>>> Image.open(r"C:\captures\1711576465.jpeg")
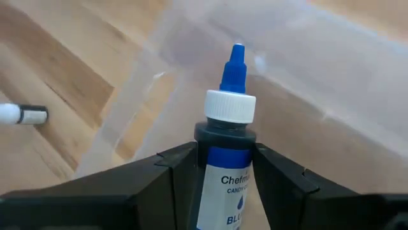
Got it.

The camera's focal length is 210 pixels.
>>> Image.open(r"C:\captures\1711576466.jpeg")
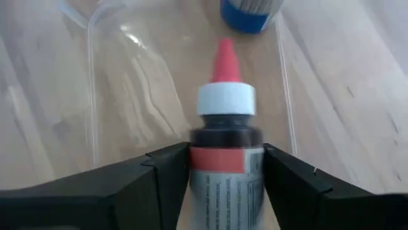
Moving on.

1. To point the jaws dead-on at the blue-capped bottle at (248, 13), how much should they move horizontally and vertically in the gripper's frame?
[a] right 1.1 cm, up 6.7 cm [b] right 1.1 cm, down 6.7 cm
a
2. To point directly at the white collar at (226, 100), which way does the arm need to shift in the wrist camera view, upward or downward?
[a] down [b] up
b
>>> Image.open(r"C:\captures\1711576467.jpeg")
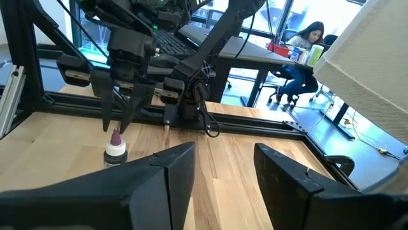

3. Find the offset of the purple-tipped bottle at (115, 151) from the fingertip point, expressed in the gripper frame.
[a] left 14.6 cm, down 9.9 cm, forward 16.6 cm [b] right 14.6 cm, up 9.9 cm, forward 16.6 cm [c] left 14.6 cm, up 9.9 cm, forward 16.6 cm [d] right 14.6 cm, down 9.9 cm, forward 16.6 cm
a
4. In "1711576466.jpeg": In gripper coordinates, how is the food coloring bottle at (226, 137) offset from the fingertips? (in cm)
Left 0.3 cm, up 1.7 cm, back 1.8 cm.
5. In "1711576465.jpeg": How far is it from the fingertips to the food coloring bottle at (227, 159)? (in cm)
1.4 cm.
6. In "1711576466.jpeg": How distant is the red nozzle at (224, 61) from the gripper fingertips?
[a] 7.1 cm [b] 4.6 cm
b
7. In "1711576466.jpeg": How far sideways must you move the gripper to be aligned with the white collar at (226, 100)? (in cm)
Left 0.3 cm.
